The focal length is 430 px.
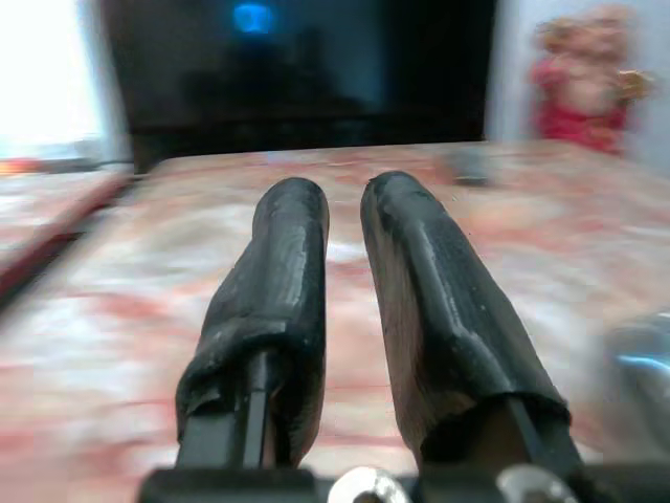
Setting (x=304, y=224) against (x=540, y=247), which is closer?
(x=304, y=224)

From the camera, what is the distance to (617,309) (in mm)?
337

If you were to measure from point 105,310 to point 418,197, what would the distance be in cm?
37.2

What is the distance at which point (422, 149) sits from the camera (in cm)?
93.1

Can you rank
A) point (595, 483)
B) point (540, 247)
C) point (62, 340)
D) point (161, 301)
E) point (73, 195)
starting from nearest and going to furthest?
point (595, 483), point (62, 340), point (161, 301), point (540, 247), point (73, 195)

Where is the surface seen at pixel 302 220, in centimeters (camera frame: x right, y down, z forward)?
(-0.6, -0.5, 7.7)

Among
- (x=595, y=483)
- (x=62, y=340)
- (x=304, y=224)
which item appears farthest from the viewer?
(x=62, y=340)

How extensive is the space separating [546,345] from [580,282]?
0.113 m

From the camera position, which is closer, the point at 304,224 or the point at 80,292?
the point at 304,224

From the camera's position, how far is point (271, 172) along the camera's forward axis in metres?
0.841

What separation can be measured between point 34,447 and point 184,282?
19.4 cm

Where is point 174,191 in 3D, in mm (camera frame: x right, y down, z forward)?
(-293, -106, 780)

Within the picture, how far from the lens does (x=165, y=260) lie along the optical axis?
1.531 ft

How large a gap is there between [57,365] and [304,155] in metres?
0.695

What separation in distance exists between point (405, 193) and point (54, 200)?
91.5 centimetres

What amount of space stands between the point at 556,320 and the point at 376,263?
0.295m

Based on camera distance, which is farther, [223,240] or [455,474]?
[223,240]

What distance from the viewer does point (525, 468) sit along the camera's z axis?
57 millimetres

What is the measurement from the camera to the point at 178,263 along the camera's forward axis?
1.496 feet

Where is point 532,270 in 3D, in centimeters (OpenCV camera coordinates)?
(18.8, 2.1, 40.0)

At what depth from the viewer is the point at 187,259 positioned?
0.466m

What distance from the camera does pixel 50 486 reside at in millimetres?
218

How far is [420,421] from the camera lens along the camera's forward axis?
7.2cm
